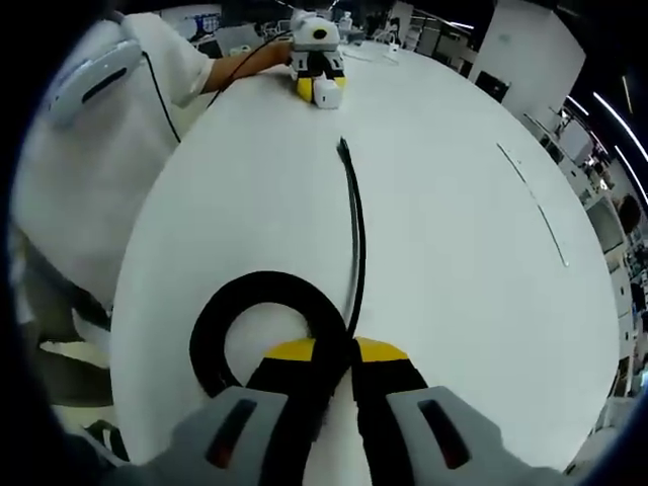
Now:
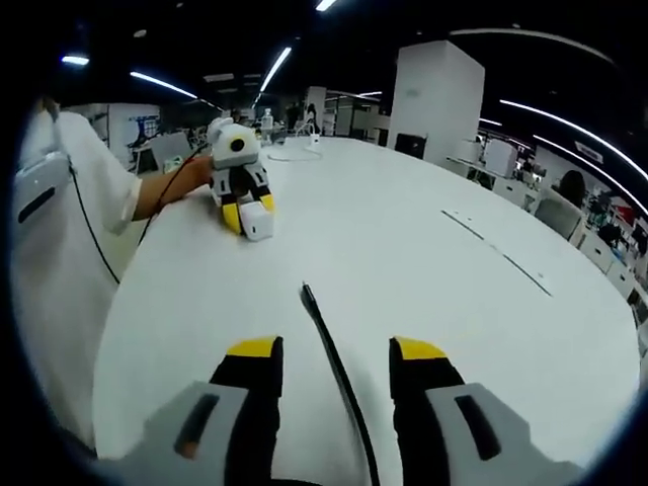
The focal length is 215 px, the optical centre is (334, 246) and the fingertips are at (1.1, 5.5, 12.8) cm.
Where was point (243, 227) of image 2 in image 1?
[314, 96]
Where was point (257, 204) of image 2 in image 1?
[330, 81]
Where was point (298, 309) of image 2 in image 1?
[334, 157]
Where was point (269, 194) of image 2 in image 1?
[343, 77]
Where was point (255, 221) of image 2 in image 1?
[326, 92]
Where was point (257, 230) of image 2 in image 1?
[327, 100]
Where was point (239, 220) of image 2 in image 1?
[311, 91]
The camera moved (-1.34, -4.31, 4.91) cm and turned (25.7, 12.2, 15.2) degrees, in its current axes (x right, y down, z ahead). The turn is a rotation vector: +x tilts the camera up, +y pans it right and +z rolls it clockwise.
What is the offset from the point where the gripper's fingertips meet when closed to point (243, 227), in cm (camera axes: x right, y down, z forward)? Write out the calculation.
In image 1: (314, 96)
Lens distortion: too large to triangulate
Depth by eye ≈ 27.7 cm
Right of the camera ≈ -12.6 cm
Down from the camera ≈ -2.7 cm
Offset = (right, down, depth) − fingertips = (-12.6, -2.7, 27.7) − (1.1, 5.5, 12.8) = (-13.7, -8.2, 14.9) cm
Would closing now pinch that exact spot? no
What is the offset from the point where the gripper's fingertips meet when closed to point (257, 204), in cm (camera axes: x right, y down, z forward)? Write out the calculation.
In image 1: (330, 81)
Lens distortion: too large to triangulate
Depth by eye ≈ 27.5 cm
Right of the camera ≈ -10.5 cm
Down from the camera ≈ -5.8 cm
Offset = (right, down, depth) − fingertips = (-10.5, -5.8, 27.5) − (1.1, 5.5, 12.8) = (-11.6, -11.3, 14.7) cm
Would closing now pinch that exact spot? no
